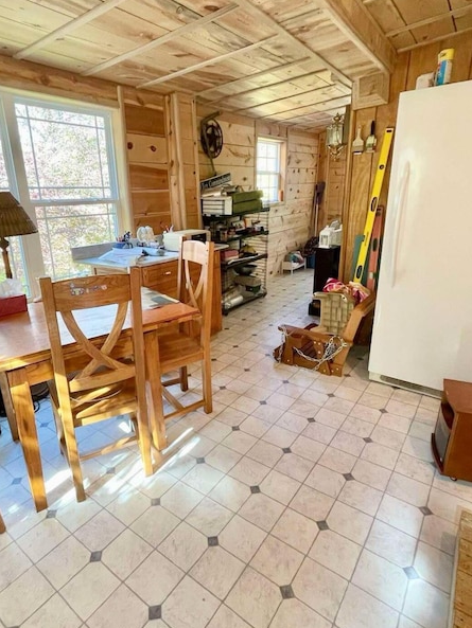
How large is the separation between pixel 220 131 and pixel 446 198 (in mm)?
2832

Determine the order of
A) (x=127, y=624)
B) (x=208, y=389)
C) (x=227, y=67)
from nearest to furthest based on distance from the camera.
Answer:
(x=127, y=624) < (x=208, y=389) < (x=227, y=67)

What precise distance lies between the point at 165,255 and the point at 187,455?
1.73 metres

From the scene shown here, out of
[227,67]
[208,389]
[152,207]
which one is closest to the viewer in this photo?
[208,389]

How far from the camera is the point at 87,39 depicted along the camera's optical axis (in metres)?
2.08

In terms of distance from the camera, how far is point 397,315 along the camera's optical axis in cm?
249

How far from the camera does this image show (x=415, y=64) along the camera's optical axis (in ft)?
8.94

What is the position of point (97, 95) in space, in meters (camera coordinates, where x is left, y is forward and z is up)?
(1.19, 2.79, 1.85)

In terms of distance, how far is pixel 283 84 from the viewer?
10.8ft

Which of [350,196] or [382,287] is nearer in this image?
[382,287]

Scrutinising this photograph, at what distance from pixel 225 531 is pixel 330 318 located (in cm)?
192

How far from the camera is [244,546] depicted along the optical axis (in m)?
1.51

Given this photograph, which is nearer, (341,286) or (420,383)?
(420,383)

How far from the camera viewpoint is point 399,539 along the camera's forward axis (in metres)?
1.59

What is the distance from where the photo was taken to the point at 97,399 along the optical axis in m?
1.70

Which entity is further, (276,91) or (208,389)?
(276,91)

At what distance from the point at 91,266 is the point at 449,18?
3.00 meters

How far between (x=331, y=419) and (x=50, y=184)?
2.78 metres

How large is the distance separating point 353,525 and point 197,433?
953mm

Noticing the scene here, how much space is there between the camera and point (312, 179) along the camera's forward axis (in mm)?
6959

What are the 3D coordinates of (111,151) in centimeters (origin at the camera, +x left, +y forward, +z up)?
(116, 307, 150)

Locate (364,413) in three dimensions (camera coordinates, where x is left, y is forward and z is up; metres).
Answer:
(-0.83, 2.43, -0.66)

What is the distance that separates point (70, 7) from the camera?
67.4 inches
